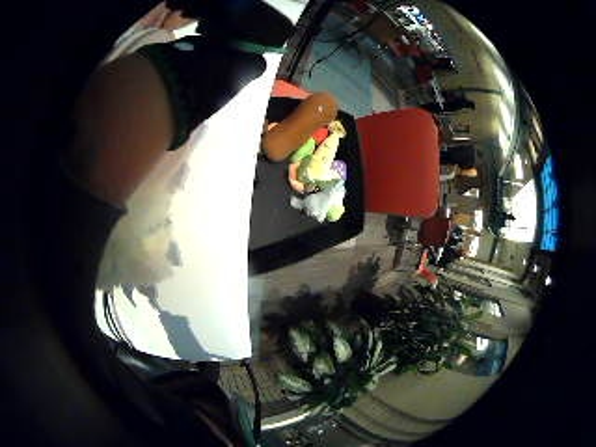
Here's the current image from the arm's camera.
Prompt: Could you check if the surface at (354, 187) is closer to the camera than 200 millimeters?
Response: no

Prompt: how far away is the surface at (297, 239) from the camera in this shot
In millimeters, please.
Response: 398 millimeters

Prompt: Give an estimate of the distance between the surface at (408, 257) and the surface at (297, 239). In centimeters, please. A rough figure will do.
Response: 322 centimeters

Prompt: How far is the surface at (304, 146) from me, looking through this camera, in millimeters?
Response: 302 millimeters

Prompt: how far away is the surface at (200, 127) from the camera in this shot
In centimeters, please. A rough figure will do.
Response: 8 centimeters

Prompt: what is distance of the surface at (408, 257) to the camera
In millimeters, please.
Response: 2490 millimeters

